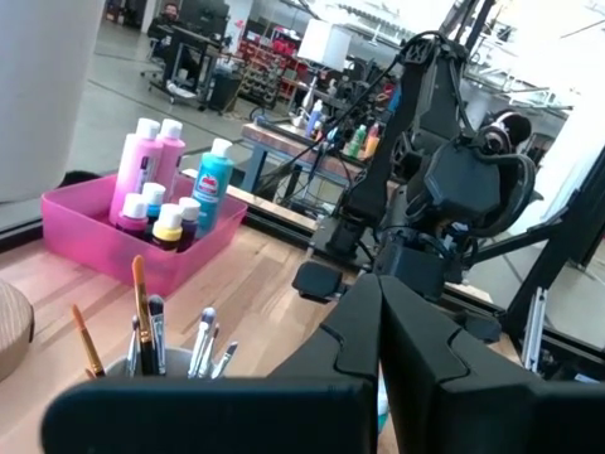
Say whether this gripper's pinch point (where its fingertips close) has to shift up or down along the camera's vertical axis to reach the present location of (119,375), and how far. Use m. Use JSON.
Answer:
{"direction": "down", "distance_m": 0.072}

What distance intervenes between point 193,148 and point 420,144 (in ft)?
12.376

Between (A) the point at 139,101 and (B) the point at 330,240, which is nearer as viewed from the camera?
(B) the point at 330,240

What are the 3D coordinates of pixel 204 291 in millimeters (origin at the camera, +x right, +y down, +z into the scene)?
(-129, 87, 561)

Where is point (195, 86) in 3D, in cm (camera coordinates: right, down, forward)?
(-127.9, -170.6, 509.0)

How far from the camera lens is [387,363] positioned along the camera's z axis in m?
0.085

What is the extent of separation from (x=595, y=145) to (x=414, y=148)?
474.8 centimetres

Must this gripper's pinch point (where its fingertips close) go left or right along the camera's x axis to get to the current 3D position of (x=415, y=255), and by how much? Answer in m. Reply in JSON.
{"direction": "right", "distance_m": 0.075}

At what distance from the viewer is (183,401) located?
1.40 inches

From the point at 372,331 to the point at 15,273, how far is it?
20.44 inches

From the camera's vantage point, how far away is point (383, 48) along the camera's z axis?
4.618 meters

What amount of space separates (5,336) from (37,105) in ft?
0.658

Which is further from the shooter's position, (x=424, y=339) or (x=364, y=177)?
(x=364, y=177)

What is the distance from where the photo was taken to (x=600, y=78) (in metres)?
4.115

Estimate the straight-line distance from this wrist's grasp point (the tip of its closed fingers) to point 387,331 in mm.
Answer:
24

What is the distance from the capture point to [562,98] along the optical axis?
4.394m

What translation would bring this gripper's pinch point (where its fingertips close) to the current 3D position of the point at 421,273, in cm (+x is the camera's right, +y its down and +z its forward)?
(8.1, 1.9, 22.9)

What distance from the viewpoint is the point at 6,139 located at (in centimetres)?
25.9

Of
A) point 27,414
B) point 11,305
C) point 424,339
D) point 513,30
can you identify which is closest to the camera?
point 424,339

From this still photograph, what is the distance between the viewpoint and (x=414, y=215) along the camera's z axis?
358 mm

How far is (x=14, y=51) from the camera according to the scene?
242 millimetres

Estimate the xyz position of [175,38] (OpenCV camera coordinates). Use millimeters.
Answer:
(-1482, -2225, 4961)

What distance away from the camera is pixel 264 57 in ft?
16.367

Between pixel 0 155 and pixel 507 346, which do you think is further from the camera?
pixel 507 346

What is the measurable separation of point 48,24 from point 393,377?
27.7 cm

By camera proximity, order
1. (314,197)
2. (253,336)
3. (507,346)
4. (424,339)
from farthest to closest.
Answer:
(314,197), (507,346), (253,336), (424,339)

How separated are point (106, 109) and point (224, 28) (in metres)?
1.657
